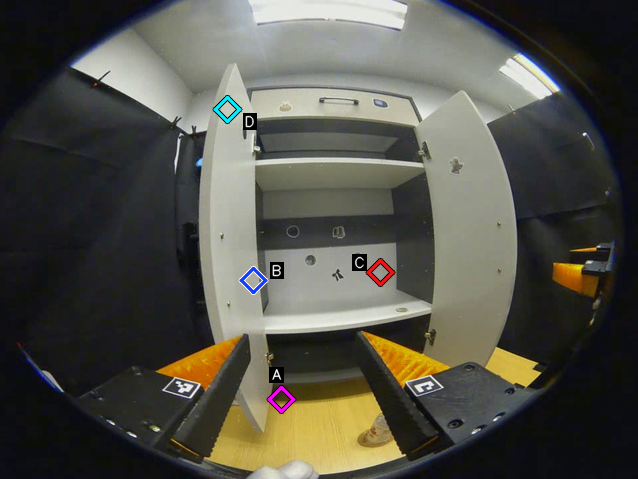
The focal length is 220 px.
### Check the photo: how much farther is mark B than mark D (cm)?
14.7 centimetres

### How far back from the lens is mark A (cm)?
46.5 centimetres

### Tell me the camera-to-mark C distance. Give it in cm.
73.3 centimetres

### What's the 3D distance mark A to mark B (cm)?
47.1 centimetres

